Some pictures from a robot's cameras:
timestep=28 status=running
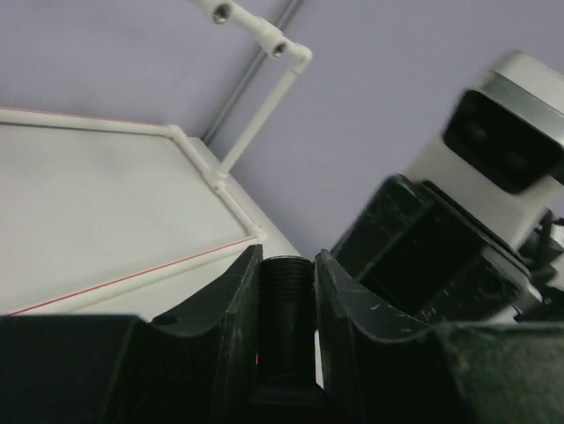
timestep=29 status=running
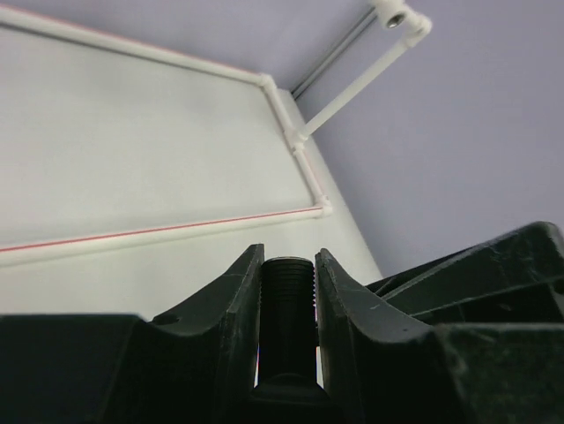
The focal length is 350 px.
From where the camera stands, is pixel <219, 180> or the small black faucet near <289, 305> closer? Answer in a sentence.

Between pixel <219, 180> and the small black faucet near <289, 305>, the one more in the foreground is the small black faucet near <289, 305>.

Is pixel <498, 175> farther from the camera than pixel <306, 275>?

yes

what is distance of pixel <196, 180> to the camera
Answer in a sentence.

In this image, the depth of pixel <196, 180> is roughly 61.9 centimetres.

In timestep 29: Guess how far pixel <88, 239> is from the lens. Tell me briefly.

The distance between the lens and pixel <88, 239> is 43.0 centimetres.

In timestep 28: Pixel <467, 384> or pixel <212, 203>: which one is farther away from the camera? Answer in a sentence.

Comparing pixel <212, 203> and pixel <467, 384>, the more distant object is pixel <212, 203>.

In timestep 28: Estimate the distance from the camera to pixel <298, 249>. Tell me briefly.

Measured from the camera, pixel <298, 249> is 95.9 centimetres away.

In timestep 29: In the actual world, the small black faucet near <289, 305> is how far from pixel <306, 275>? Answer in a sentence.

A string stretched from the small black faucet near <289, 305> to pixel <306, 275> would measure 1.3 centimetres.

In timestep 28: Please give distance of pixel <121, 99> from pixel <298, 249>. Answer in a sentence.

The direct distance between pixel <121, 99> and pixel <298, 249> works out to 57.1 centimetres.

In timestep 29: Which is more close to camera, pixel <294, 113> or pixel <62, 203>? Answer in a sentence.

Of pixel <294, 113> and pixel <62, 203>, the lower depth value goes to pixel <62, 203>.

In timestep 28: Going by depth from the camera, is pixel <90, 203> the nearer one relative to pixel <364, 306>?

no

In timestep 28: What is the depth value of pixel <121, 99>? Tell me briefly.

The picture puts pixel <121, 99> at a depth of 76.8 centimetres.

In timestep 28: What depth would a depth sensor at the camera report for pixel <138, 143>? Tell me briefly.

Pixel <138, 143> lies at roughly 81.2 centimetres from the camera.

